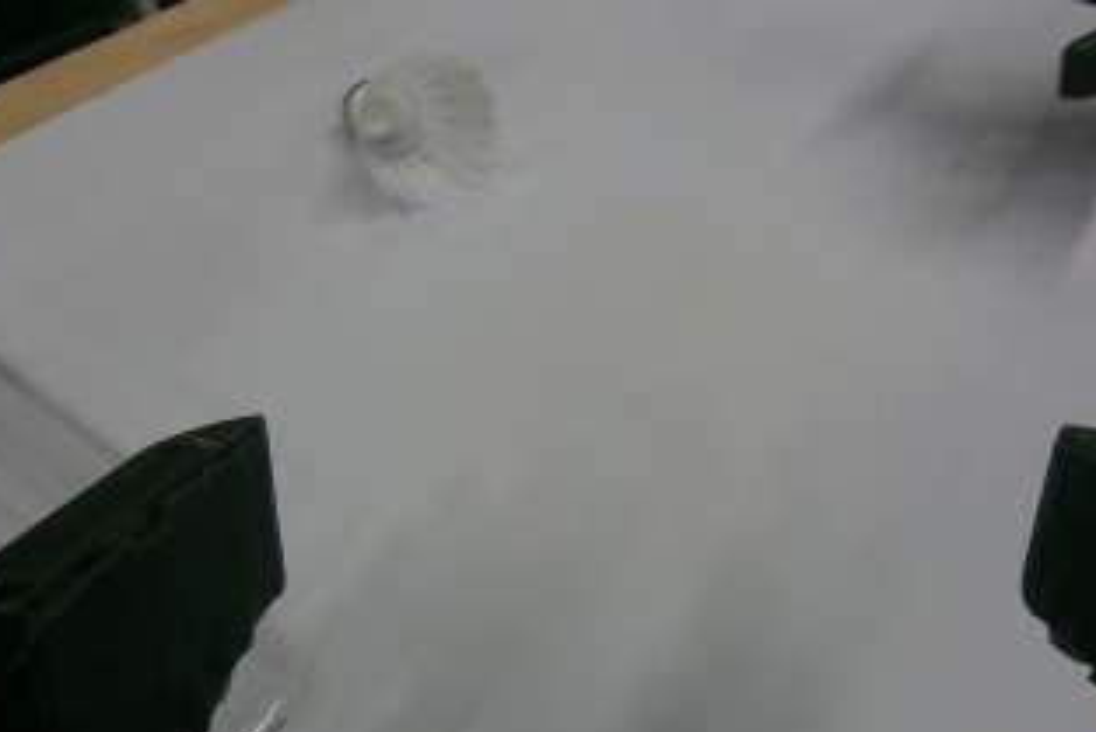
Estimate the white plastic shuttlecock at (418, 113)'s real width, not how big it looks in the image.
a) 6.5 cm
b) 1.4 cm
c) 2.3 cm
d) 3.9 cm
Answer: a
